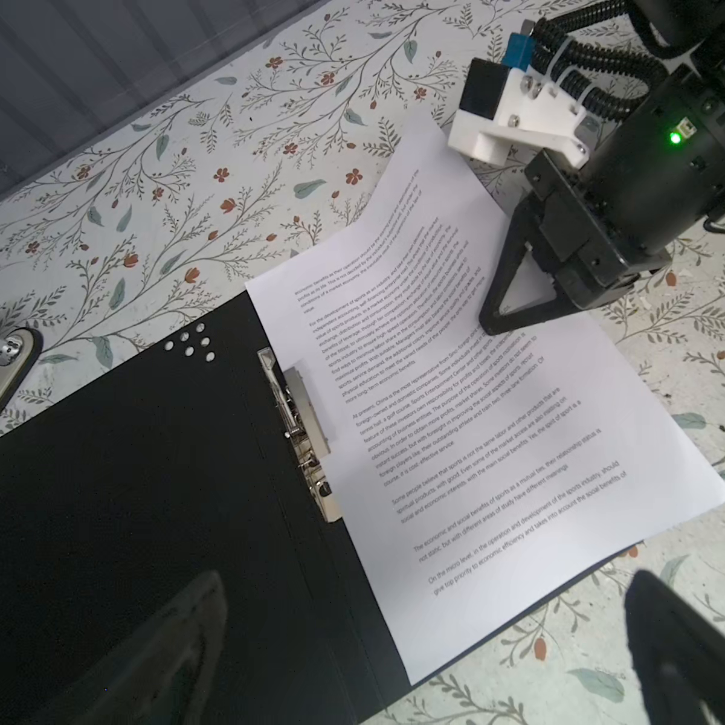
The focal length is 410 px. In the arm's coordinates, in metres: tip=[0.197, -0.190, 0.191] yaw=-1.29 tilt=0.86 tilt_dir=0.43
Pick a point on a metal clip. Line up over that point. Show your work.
Metal clip: pixel (303, 432)
Where the gripper would land: (467, 560)
Gap right in the image ≈ -0.117 m
Gap up in the image ≈ 0.079 m
Image right, in the arm's axes = (cos(yaw), sin(yaw)) = (cos(-1.29), sin(-1.29)) = (0.277, -0.961)
Image up, in the arm's axes = (-sin(yaw), cos(yaw)) = (0.961, 0.277)
Move = gap right × image right + gap up × image up = -0.117 × (0.277, -0.961) + 0.079 × (0.961, 0.277) = (0.044, 0.134) m
New position = tip + move = (0.197, -0.190) + (0.044, 0.134) = (0.241, -0.056) m
Distance to move = √(0.044² + 0.134²) = 0.141 m
Lined up before moving (within 0.02 m)? 0.141 ≥ 0.02, so no
